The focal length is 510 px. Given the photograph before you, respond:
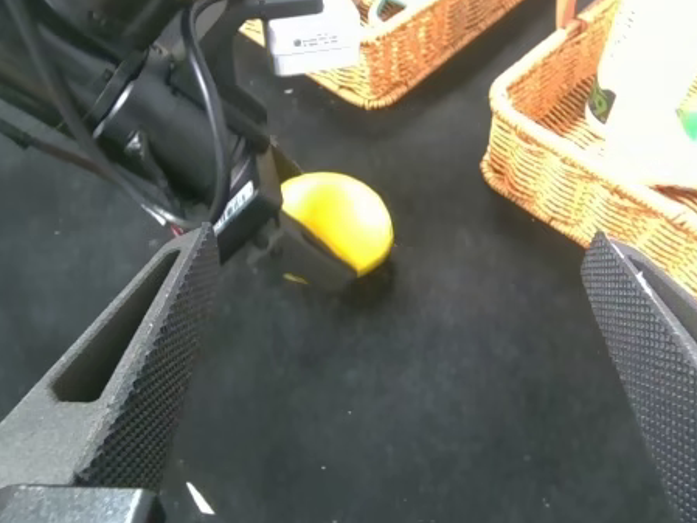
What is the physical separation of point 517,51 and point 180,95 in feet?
1.016

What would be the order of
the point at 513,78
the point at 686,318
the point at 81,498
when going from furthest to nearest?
the point at 513,78 > the point at 686,318 > the point at 81,498

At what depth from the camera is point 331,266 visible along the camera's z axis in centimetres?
27.3

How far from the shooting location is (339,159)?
0.389m

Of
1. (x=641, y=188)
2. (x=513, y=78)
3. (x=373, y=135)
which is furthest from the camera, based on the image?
(x=373, y=135)

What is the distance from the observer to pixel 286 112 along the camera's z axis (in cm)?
42.4

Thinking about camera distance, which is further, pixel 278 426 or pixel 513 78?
pixel 513 78

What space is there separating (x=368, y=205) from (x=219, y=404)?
0.483ft

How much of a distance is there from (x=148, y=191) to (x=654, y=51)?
0.971ft

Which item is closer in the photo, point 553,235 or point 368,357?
point 368,357

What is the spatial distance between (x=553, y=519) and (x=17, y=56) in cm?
31.8

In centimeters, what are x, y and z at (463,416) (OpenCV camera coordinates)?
(6.4, 8.6, 27.5)

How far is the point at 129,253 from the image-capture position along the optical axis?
0.367 m

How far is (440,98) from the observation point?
0.410m

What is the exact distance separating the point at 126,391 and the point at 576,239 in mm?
303

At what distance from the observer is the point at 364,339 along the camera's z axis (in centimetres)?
30.9

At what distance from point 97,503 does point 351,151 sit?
35.0cm

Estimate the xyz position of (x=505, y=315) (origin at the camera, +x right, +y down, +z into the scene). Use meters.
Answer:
(0.096, 0.033, 0.303)

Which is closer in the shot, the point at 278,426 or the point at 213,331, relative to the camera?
the point at 278,426

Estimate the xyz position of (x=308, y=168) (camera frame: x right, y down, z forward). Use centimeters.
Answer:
(-3.0, -7.1, 38.8)

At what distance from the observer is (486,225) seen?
339 mm

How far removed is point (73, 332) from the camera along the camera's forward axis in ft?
1.108

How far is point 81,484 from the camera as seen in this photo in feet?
0.227
